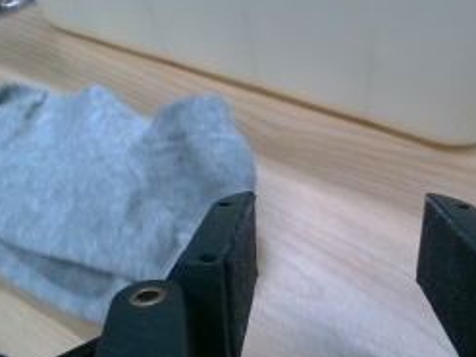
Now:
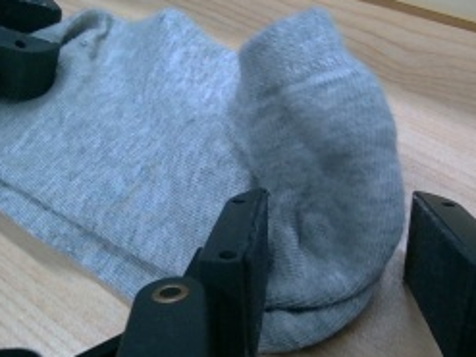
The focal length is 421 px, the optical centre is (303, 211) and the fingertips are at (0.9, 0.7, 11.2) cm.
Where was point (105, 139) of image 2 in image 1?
[29, 176]
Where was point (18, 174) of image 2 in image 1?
out of view
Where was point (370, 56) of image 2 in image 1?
[244, 131]
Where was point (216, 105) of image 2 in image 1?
[123, 148]
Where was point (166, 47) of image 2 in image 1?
[88, 109]
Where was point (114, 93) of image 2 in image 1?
[42, 143]
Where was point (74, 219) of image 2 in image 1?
out of view
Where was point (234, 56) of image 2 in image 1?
[143, 119]
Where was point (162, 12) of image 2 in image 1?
[89, 86]
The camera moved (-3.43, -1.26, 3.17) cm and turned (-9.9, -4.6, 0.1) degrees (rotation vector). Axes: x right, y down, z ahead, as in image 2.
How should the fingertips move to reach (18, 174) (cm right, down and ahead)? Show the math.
Match in image 1: out of view, so can't triangulate
Depth ~ 11.6 cm
Right of the camera = (x - centre x) * depth / focal length = (18 - 303) * 11.6 / 421 = -7.9 cm
Down from the camera = (y - centre y) * depth / focal length = (174 - 211) * 11.6 / 421 = -1.0 cm
Offset = (right, down, depth) - fingertips = (-7.9, -1.0, 11.6) - (0.9, 0.7, 11.2) = (-8.8, -1.7, 0.4) cm
Would the fingertips close on that exact spot? no
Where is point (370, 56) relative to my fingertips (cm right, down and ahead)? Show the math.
Match in image 1: (244, 131)
Lens distortion: small
With the camera's turn undone = (244, 131) rotated by (9.9, 4.6, -0.1) degrees = (276, 53)
Parallax in x = 276 - 370 = -94 px
Pixels from centre = 276 - 303 = -27 px
Depth = (focal length * move right - pixels from centre * move ahead) / parallax = (421 * (-3.43) - (-27) * 3.17) / (-94) = (-1444.03 - (-85.59)) / (-94) = -1358.44 / (-94) = 14.5 cm
Right of the camera = (x - centre x) * depth / focal length = (370 - 303) * 14.5 / 421 = 2.3 cm
Down from the camera = (y - centre y) * depth / focal length = (56 - 211) * 14.5 / 421 = -5.3 cm
Offset = (right, down, depth) - fingertips = (2.3, -5.3, 14.5) - (0.9, 0.7, 11.2) = (1.4, -6.0, 3.3) cm
Would the fingertips close on that exact spot? no
